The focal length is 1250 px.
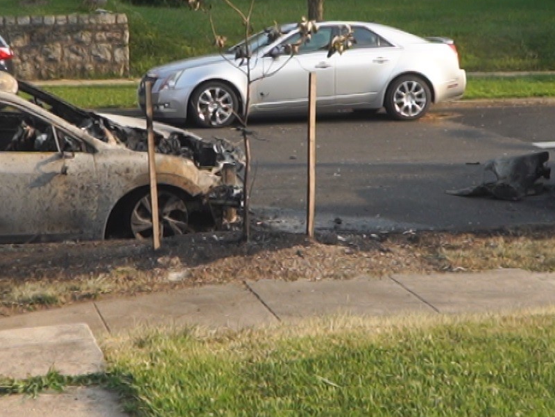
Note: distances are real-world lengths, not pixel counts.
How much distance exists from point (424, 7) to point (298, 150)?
1615cm

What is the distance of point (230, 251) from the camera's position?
9.90 metres

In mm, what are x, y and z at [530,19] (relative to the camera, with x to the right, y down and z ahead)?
(5707, -4251, 28260)

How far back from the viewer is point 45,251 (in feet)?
32.9

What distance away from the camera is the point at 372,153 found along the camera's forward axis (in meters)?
15.8

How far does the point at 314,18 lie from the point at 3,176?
38.5 feet

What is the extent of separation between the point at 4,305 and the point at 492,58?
58.4 feet

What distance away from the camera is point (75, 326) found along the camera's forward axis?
7.89 meters

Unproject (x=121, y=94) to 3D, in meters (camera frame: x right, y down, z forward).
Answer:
(-2.59, -1.90, 20.75)

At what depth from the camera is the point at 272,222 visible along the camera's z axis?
1165cm

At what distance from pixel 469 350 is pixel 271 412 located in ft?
4.88

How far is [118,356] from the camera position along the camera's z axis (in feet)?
23.2

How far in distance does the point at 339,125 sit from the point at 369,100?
1.95 ft

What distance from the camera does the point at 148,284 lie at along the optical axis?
364 inches

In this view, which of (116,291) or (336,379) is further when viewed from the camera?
(116,291)

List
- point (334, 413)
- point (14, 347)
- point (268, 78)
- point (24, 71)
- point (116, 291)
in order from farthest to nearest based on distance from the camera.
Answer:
point (24, 71) > point (268, 78) > point (116, 291) > point (14, 347) > point (334, 413)

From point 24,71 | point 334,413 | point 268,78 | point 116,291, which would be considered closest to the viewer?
point 334,413

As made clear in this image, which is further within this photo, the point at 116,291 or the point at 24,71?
the point at 24,71

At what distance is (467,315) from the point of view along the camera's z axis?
8190 millimetres

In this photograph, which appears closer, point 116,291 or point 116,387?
point 116,387

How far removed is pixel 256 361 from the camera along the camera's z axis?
6.85 meters

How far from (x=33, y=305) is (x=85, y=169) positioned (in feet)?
5.70

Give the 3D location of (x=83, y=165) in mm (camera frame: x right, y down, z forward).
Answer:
(-1588, -349, 10221)
